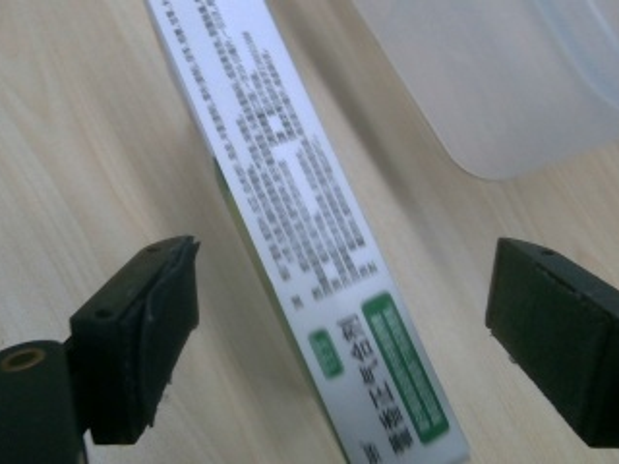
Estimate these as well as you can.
Which of the spot at x=55, y=250 and the spot at x=511, y=186 is the camera farther from?
Looking at the spot at x=55, y=250 and the spot at x=511, y=186, the one further back is the spot at x=511, y=186.
I want to know how far the spot at x=488, y=405 is from the camera. Report lengths in centimetres.
Looking through the camera, the spot at x=488, y=405 is about 19.9 cm away.
Tell me the distance from the viewpoint to the spot at x=289, y=29. Report lengths in centimetres.
The camera sees the spot at x=289, y=29 at a depth of 20.5 cm.
Camera distance of the spot at x=200, y=283, in centimetres?
Seen from the camera, the spot at x=200, y=283 lies at a depth of 18.7 cm.
i need the depth for the spot at x=97, y=101
Report lengths in centimetres.
The spot at x=97, y=101 is at a depth of 18.9 cm.
Depth reading at the spot at x=294, y=364, in centimetres?
The scene depth at the spot at x=294, y=364 is 18.9 cm.
